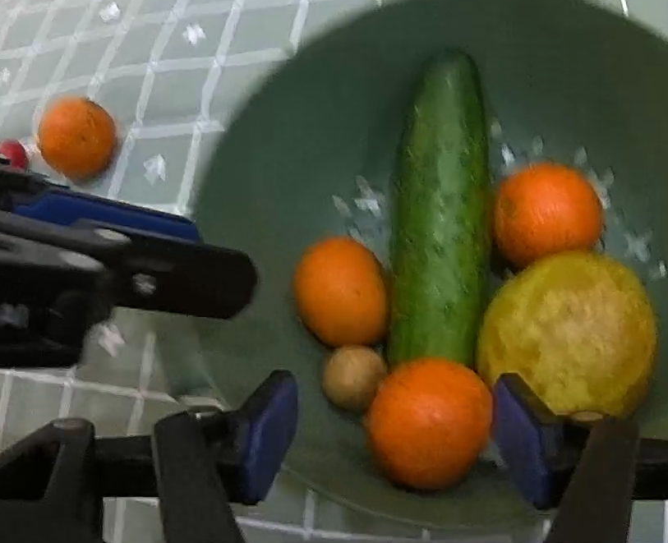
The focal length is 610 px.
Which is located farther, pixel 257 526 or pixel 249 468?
pixel 257 526

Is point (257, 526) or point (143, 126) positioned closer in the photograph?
point (257, 526)

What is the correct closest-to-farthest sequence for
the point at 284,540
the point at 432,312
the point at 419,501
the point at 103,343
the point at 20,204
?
the point at 20,204
the point at 419,501
the point at 432,312
the point at 284,540
the point at 103,343

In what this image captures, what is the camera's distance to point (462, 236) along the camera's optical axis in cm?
21.6

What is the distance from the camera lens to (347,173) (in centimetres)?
26.6

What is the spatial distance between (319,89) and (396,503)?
0.158 metres

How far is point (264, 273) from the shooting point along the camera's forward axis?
23.6 cm

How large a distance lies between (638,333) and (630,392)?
0.062 ft

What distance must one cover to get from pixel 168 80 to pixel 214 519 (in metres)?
0.335

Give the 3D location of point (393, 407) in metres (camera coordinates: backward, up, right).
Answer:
(-0.185, -0.042, 0.018)

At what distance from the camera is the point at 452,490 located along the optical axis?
0.183 metres

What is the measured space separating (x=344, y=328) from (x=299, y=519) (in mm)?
83

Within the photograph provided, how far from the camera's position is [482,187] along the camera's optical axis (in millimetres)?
222

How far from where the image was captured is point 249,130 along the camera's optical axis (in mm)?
226

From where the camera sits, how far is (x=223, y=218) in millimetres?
220

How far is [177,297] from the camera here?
13.8cm

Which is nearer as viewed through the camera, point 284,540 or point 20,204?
point 20,204

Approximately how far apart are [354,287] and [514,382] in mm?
105

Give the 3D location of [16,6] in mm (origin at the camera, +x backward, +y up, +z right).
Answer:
(-469, 234, -296)

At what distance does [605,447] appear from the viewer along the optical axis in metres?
0.084

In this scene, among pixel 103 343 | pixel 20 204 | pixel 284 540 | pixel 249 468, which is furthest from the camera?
pixel 103 343

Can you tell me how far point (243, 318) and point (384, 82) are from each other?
0.112m

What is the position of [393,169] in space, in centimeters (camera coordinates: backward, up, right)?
(-27.1, 4.5, 2.6)
